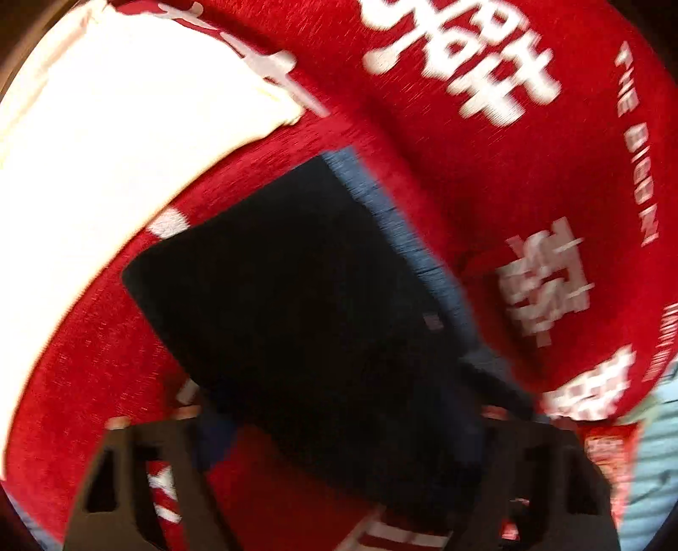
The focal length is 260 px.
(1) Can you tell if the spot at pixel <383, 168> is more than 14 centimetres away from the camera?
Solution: yes
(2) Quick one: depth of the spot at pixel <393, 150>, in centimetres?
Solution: 24.6 centimetres
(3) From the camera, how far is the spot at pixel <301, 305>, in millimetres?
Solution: 147 millimetres
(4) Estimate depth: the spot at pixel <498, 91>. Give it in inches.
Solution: 5.7 inches
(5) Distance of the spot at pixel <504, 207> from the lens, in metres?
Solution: 0.217 metres
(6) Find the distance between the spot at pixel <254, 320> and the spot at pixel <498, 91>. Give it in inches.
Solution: 10.2 inches
